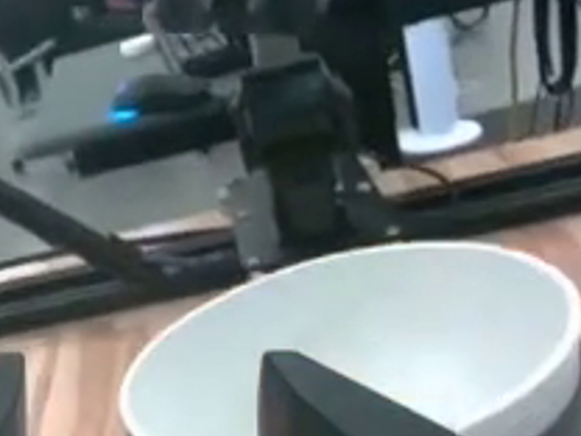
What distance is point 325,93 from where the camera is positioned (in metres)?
0.693

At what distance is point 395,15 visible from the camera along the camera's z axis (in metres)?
0.565

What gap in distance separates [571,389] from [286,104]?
439 millimetres

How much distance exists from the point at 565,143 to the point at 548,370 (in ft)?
2.077

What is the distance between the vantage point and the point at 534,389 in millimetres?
265

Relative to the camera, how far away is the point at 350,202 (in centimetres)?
75.8

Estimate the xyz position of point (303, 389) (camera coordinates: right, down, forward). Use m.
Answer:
(0.001, 0.017, 0.095)

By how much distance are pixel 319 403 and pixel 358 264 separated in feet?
0.956

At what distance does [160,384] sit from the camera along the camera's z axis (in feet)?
1.100

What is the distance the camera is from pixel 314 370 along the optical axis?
0.338 ft

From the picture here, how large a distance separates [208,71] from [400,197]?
385 mm

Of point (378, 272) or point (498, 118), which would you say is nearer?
point (378, 272)

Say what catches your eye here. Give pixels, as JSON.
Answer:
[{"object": "white bowl", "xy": [358, 370]}]

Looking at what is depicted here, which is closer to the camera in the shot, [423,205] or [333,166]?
[333,166]

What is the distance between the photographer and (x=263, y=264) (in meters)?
0.728

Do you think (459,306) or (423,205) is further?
(423,205)

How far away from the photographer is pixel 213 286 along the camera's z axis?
747 mm

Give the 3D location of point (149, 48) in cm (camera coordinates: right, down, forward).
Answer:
(-21.6, -25.8, 138.2)
